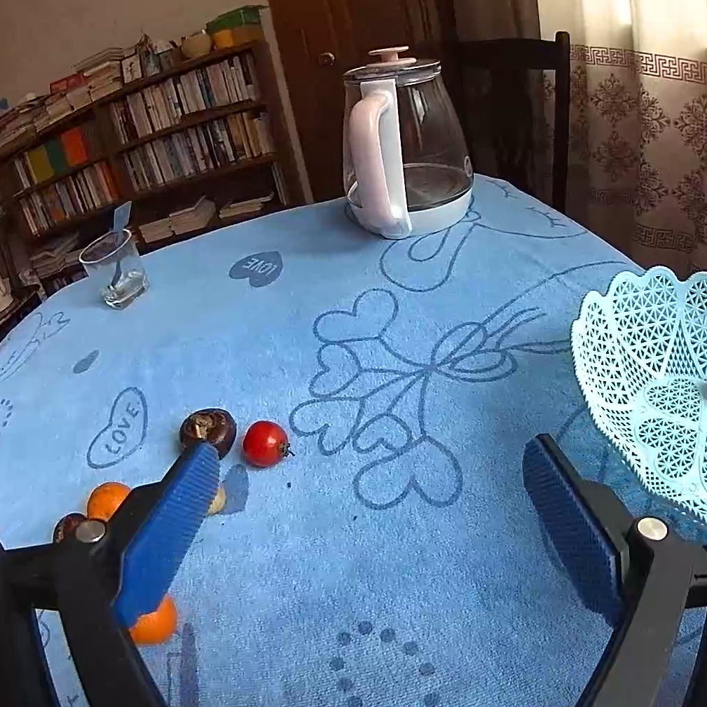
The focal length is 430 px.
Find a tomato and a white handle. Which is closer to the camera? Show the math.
Tomato: at (265, 443), depth ≈ 25.1 cm
White handle: at (373, 158), depth ≈ 37.2 cm
Compare the depths: 25.1 < 37.2
Closer: tomato
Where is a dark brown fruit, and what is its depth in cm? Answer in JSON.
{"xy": [209, 429], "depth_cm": 26.5}
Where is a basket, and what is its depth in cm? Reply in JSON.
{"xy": [656, 352], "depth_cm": 26.0}
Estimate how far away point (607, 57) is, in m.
0.819
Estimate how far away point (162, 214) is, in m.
1.932
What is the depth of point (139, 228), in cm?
191.2
